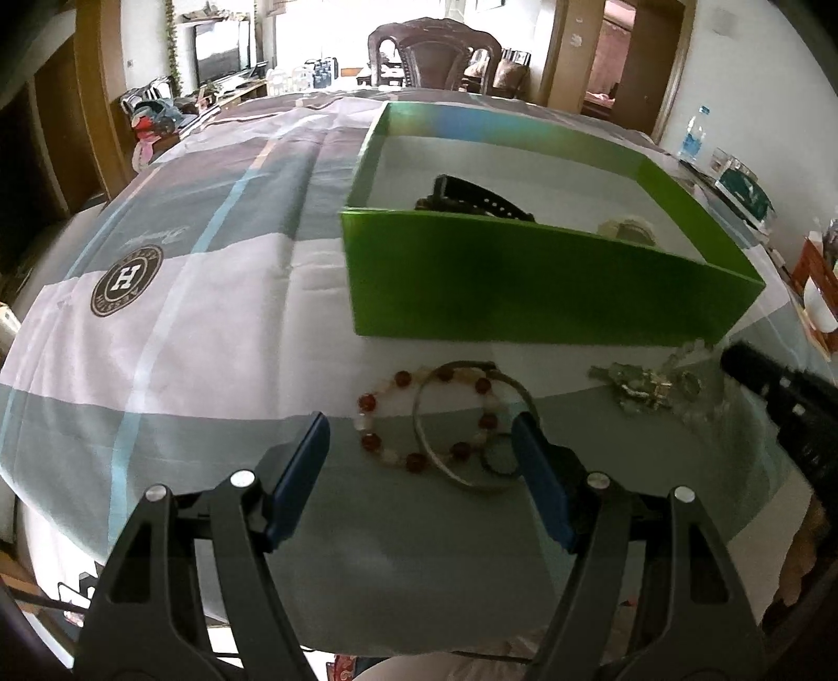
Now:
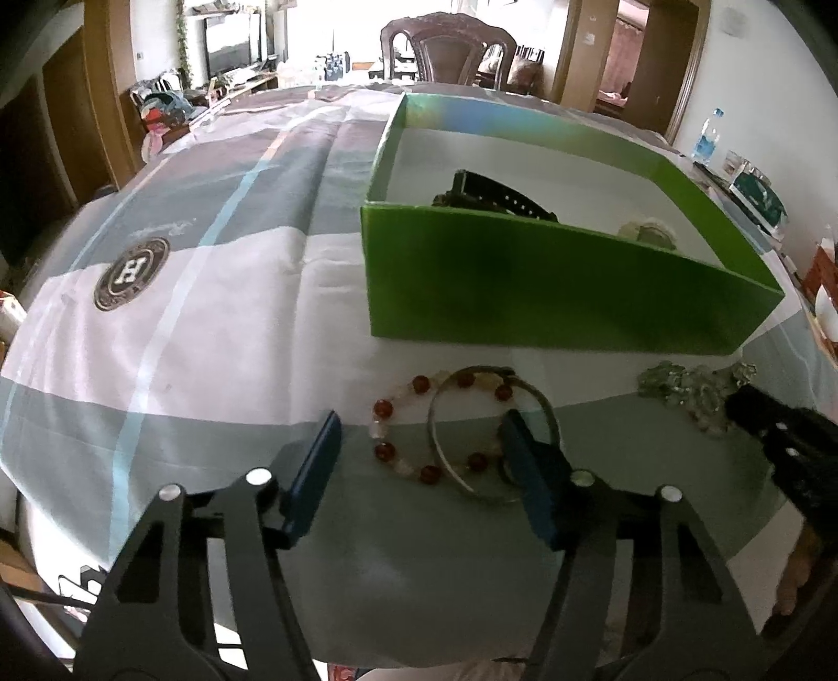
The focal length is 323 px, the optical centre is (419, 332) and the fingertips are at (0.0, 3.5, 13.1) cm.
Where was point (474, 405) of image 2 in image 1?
[456, 397]
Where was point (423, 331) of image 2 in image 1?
[406, 329]
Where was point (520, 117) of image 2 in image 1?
[504, 121]
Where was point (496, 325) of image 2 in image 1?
[478, 322]
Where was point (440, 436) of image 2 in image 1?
[424, 428]
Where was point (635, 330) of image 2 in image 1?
[616, 324]
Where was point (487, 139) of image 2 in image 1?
[471, 144]
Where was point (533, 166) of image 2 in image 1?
[515, 169]
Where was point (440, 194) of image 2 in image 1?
[421, 198]
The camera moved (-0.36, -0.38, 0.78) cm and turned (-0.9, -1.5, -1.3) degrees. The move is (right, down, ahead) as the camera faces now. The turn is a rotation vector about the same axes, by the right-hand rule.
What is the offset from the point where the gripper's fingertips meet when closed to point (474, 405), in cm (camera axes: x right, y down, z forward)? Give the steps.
Same point in image 1: (456, 397)
Lens distortion: small
Corrected for the turn = (456, 397) rotated by (0.9, 1.5, 1.3) degrees = (463, 393)
Shift in y = 393 − 405 = -12 px
Pixels from centre = 393 − 332 = 61 px
Depth = (focal length × move down − pixels from centre × move ahead) ÷ shift = (323 × (-0.38) − 61 × 0.78) ÷ (-12) = (-122.74 − 47.58) ÷ (-12) = -170.32 ÷ (-12) = 14.2 cm
Right of the camera = (x − centre x) × depth ÷ focal length = (474 − 419) × 14.2 ÷ 323 = 2.4 cm
Down from the camera = (y − centre y) × depth ÷ focal length = (405 − 332) × 14.2 ÷ 323 = 3.2 cm
From the fingertips = (right, down, depth) − fingertips = (2.4, 3.2, 14.2) − (0.0, 3.5, 13.1) = (2.4, -0.3, 1.1) cm
Would the fingertips close on that exact spot? maybe
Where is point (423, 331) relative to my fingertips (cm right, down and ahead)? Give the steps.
Same point in image 1: (406, 329)
Lens distortion: small
Corrected for the turn = (406, 329) rotated by (0.9, 1.5, 1.3) degrees = (415, 324)
Shift in x = 415 − 423 = -8 px, too small to triangulate
Estimated depth ≈ 14.9 cm
Right of the camera = (x − centre x) × depth ÷ focal length = (423 − 419) × 14.9 ÷ 323 = 0.2 cm
Down from the camera = (y − centre y) × depth ÷ focal length = (331 − 332) × 14.9 ÷ 323 = 0.0 cm
From the fingertips = (right, down, depth) − fingertips = (0.2, 0.0, 14.9) − (0.0, 3.5, 13.1) = (0.2, -3.5, 1.8) cm
Would the fingertips close on that exact spot? no
